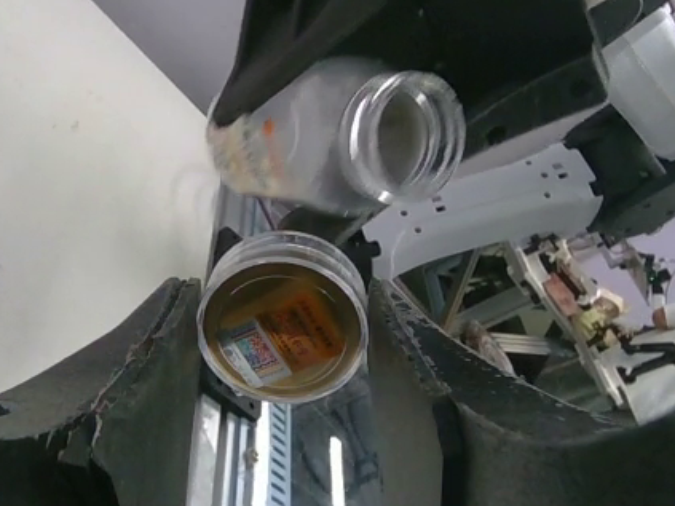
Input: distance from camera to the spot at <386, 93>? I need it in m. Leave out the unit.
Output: 0.173
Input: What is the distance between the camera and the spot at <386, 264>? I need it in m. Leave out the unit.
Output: 0.496
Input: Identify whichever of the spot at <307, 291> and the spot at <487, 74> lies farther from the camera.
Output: spot at <487, 74>
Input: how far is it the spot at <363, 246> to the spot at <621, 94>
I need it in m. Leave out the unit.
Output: 0.207
